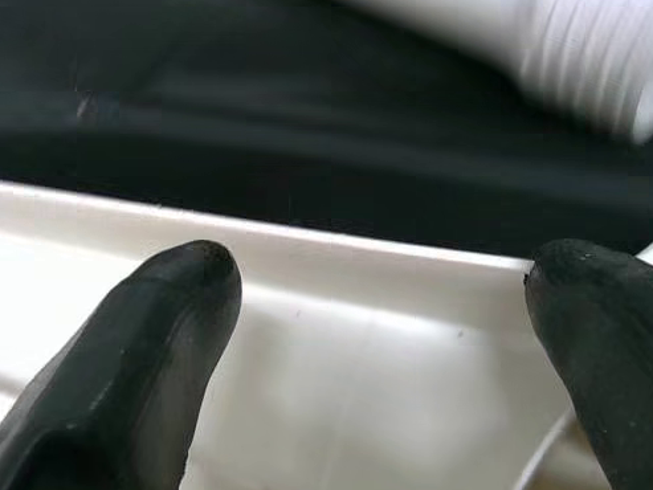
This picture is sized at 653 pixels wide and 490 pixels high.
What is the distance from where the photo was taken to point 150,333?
6.7cm

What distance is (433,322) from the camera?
0.12 meters

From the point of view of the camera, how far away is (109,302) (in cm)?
7.1

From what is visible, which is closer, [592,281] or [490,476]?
[592,281]

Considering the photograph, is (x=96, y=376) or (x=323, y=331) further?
(x=323, y=331)

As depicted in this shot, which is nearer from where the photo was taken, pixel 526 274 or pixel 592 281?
pixel 592 281

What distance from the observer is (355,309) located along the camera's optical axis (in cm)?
12.5

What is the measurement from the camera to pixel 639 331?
0.07 m

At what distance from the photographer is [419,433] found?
0.11 m

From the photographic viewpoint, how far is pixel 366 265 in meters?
0.12

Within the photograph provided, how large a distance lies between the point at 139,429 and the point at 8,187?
0.399ft

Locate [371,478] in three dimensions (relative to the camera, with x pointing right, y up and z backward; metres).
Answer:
(0.010, -0.050, -0.115)

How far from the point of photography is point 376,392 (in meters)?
0.12

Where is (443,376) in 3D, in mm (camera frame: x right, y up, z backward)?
(25, -28, -113)

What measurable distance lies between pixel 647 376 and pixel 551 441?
0.04 metres

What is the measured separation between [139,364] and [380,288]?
6.7 centimetres

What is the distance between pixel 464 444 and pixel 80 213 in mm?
110

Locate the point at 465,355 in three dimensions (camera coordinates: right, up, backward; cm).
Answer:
(2.9, -2.3, -11.3)

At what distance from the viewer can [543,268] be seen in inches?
3.71

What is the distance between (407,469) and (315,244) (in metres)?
0.05

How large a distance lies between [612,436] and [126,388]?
0.207 ft
